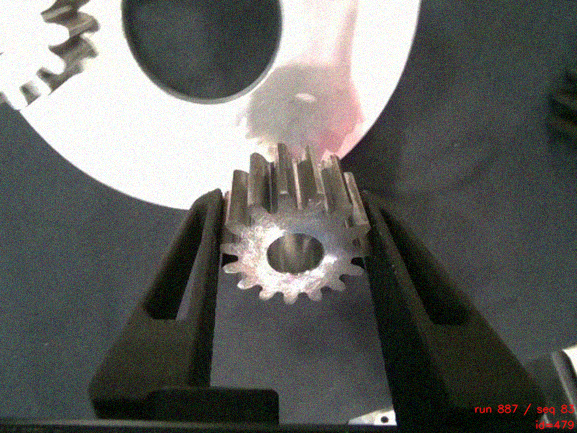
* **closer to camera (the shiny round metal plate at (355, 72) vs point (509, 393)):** point (509, 393)
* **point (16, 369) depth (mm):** 202
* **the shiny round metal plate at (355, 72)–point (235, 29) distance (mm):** 43
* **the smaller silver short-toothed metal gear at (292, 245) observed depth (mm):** 118
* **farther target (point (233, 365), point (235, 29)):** point (233, 365)
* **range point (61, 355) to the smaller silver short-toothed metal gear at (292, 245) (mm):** 162
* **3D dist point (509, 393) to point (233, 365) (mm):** 183
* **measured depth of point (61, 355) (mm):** 200
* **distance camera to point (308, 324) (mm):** 215
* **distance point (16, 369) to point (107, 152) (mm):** 152
